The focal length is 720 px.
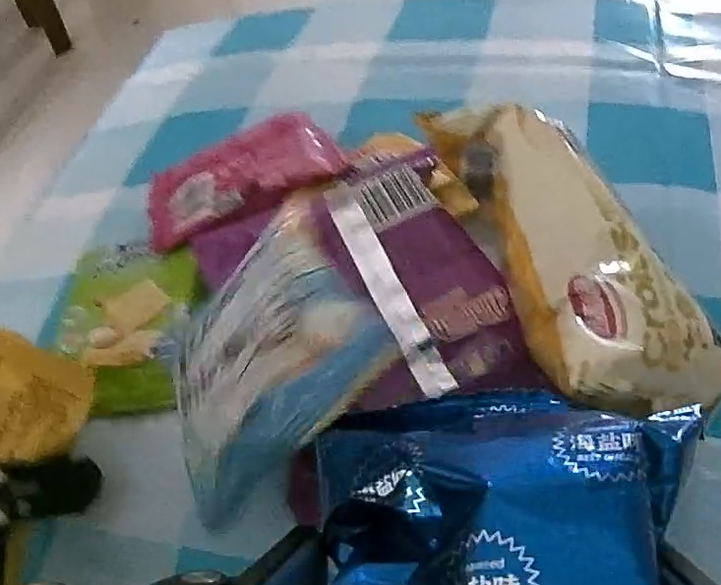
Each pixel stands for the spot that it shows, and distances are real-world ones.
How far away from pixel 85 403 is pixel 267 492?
0.209ft

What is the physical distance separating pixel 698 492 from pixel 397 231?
12.1 cm

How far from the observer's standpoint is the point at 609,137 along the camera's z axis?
29.8 centimetres

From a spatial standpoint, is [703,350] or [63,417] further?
[63,417]

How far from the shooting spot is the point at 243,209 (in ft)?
0.93

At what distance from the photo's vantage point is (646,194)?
272 millimetres

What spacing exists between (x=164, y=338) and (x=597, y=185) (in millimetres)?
159

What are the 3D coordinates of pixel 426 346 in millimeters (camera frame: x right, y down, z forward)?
(19, 16, 210)

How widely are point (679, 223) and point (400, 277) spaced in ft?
0.38

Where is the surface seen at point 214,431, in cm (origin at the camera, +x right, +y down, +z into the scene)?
(-3.8, 3.5, 18.5)

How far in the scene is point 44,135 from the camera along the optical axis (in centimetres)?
101.6

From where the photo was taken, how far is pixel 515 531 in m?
0.11

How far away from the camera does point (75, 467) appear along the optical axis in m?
0.21

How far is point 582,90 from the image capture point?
323 mm

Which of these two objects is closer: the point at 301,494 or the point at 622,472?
the point at 622,472

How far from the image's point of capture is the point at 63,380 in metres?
0.22

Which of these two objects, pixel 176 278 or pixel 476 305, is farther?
pixel 176 278

